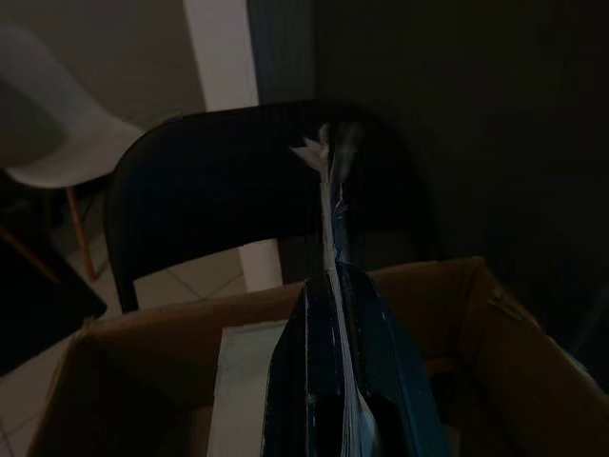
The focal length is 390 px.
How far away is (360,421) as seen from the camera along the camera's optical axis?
6.6 cm

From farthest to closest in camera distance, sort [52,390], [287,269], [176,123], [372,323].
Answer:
[287,269] > [176,123] > [52,390] > [372,323]

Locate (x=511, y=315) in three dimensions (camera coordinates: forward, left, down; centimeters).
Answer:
(36.6, -19.8, 8.5)

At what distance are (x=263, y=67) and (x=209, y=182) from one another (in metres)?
0.18

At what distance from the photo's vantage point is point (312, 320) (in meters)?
0.08

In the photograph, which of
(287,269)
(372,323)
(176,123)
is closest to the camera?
(372,323)

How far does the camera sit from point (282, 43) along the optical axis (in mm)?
512

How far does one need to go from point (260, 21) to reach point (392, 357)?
498 millimetres

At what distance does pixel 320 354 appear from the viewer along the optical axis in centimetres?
7.3

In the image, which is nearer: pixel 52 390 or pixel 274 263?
pixel 52 390

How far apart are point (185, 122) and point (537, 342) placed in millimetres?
430

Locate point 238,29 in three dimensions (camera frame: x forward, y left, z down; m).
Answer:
(0.483, 0.082, -0.246)

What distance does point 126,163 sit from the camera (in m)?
0.44

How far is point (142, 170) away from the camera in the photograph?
434 mm

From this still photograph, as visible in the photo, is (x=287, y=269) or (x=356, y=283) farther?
(x=287, y=269)

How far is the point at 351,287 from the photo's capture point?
88 mm

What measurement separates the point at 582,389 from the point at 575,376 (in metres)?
0.01

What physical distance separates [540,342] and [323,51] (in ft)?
1.44

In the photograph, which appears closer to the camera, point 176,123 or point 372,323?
point 372,323

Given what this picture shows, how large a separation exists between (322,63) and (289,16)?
7.7 centimetres

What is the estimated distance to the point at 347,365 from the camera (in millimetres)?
70

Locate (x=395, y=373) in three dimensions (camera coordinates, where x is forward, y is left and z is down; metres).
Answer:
(0.069, -0.017, 0.027)

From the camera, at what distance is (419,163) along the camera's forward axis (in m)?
0.50
